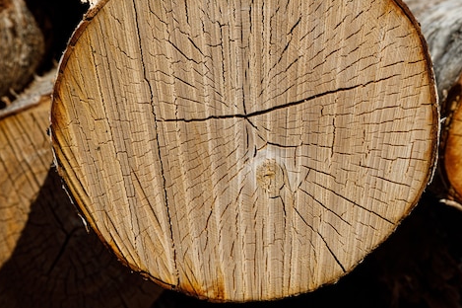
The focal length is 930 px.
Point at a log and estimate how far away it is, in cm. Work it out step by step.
Location: (246, 114)
Edge pixels: (57, 158), (429, 72)
Size in pixels = sqrt((429 - 57)^2 + (158 - 72)^2) = 382 px
Real size: about 28.0 cm
Depth = focal length * real size / size in pixels = 930 * 28.0 / 382 = 68.2 cm
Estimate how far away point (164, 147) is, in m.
0.686
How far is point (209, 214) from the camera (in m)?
0.700
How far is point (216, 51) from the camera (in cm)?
67.3
